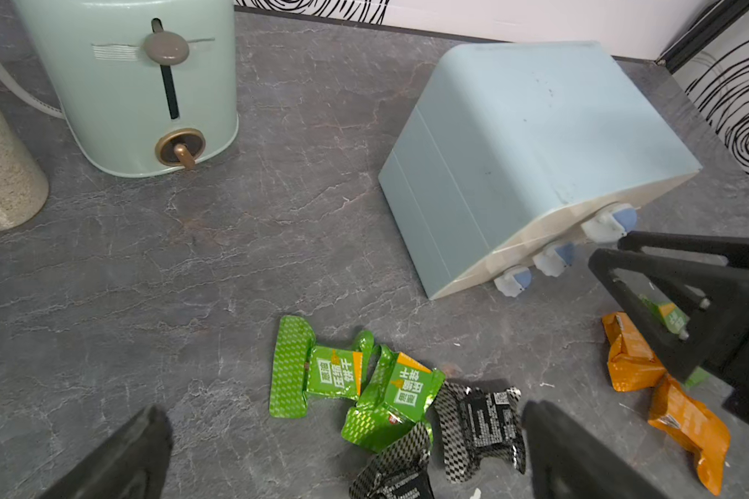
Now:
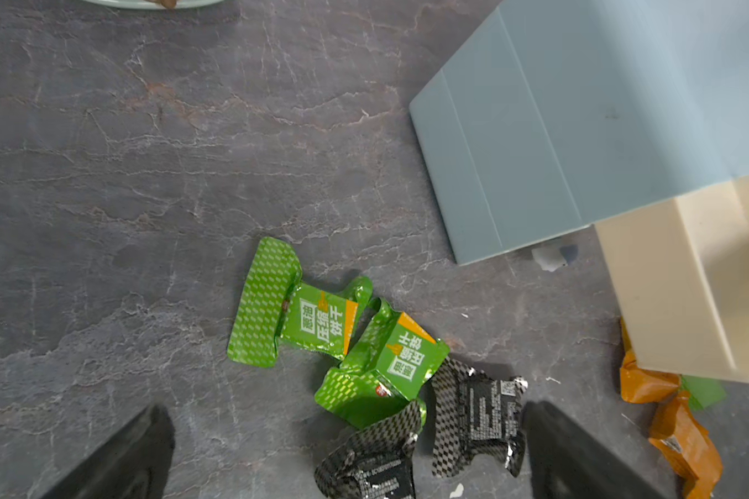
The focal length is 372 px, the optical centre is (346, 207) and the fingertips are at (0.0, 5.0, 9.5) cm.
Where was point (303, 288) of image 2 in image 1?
[317, 349]
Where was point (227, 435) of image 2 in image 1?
[279, 477]
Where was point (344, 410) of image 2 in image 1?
[368, 442]
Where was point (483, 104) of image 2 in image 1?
[424, 178]
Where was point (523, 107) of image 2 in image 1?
[448, 177]
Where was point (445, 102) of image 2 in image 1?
[399, 176]
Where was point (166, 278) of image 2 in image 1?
[216, 363]
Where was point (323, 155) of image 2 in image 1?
[318, 240]
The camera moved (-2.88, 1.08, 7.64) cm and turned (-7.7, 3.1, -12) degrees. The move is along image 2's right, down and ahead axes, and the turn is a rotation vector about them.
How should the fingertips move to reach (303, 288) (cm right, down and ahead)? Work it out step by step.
Same point in image 1: (317, 349)
Lens distortion: small, but non-square pixels can throw off triangulation
Depth by eye ~ 21.7 cm
Right of the camera ~ -2.5 cm
Down from the camera ~ 4.4 cm
From the fingertips = (right, down, depth) - fingertips = (-2.5, 4.4, 21.7) - (0.0, 5.0, 9.5) = (-2.5, -0.6, 12.2) cm
Between the fingers? no
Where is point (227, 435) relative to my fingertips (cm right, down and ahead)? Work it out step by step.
Same point in image 1: (279, 477)
Lens distortion: small, but non-square pixels can throw off triangulation
Depth by eye ~ 19.8 cm
Right of the camera ~ -6.3 cm
Down from the camera ~ 11.4 cm
From the fingertips = (right, down, depth) - fingertips = (-6.3, 11.4, 19.8) - (0.0, 5.0, 9.5) = (-6.3, 6.4, 10.3) cm
Between the fingers? no
